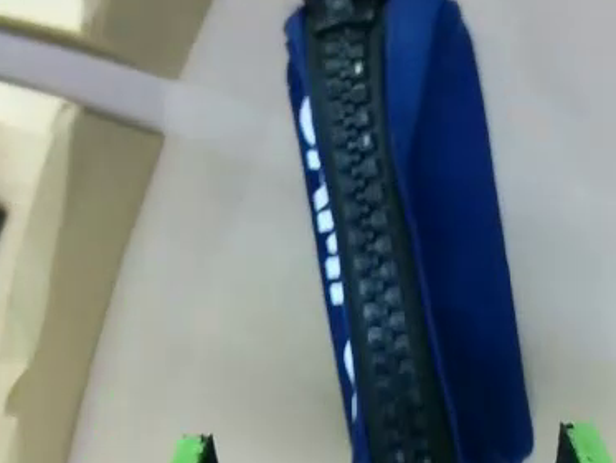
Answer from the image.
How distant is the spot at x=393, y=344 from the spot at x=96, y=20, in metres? Around 0.161 m.
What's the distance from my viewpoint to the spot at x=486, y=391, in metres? Its depth is about 0.228 m.
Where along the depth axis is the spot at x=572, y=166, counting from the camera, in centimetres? Somewhere near 25.3 cm.
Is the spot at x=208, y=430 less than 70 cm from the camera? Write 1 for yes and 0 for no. 1
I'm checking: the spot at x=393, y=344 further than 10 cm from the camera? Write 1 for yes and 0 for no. 1
